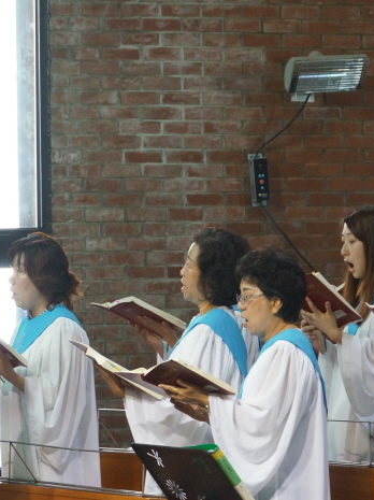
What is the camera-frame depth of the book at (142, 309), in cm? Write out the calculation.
Edges: (91, 303), (186, 325)
Actual span across the line of sight ≈ 33.4 cm
Apparent span = √((186 - 91)² + (325 - 303)²) = 98 px
Focal length ≈ 2740 px
Distance = focal length × actual span / apparent span = 2740 × 33.4 / 98 = 933.8 cm
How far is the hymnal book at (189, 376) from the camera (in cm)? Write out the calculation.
Edges: (141, 375), (235, 389)
Actual span across the line of sight ≈ 29.1 cm
Apparent span = √((235 - 141)² + (389 - 375)²) = 95 px
Distance = focal length × actual span / apparent span = 2740 × 29.1 / 95 = 839.3 cm
